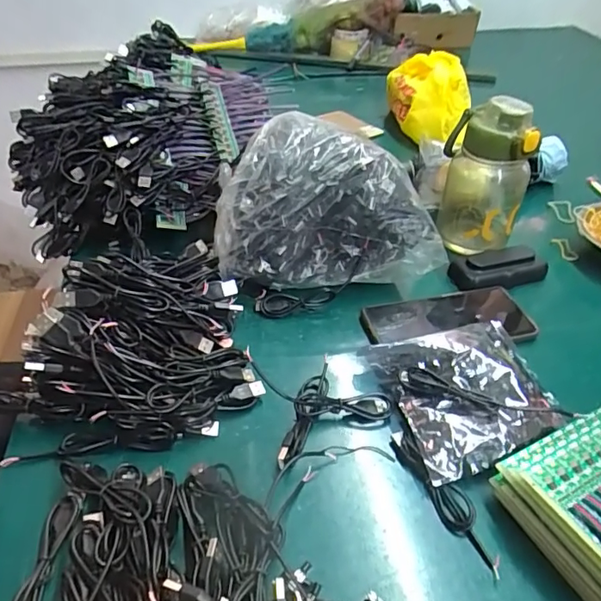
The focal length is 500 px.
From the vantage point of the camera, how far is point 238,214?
0.504 m

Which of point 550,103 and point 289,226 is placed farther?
point 550,103

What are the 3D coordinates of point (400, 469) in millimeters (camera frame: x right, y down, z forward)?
(77, 130, 388)

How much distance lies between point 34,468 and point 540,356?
0.454m

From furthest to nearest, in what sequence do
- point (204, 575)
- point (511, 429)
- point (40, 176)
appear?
point (40, 176) → point (511, 429) → point (204, 575)

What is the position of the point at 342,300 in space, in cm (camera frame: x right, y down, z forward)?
(4.4, 0.0, 53.4)

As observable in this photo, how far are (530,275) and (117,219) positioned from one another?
459 mm

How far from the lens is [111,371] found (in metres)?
0.384

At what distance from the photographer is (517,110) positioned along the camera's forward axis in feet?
1.652

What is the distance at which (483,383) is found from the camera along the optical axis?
42.5 centimetres

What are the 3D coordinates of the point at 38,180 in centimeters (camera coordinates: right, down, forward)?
(-28.6, -13.1, 55.1)

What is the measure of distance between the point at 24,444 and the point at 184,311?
15.3 cm

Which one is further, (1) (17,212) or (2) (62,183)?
(1) (17,212)

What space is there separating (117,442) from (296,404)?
5.48 inches

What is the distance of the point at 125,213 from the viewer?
54.9cm

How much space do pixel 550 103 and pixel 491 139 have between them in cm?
108.6

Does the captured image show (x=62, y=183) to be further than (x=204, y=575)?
Yes

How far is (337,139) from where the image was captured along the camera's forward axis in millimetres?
502

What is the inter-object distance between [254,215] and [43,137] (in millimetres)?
264

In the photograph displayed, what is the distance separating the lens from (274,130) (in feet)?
1.687

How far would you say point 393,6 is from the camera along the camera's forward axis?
1071 millimetres

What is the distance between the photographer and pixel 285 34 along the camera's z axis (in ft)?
3.620

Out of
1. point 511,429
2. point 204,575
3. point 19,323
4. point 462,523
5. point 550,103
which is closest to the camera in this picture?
point 204,575
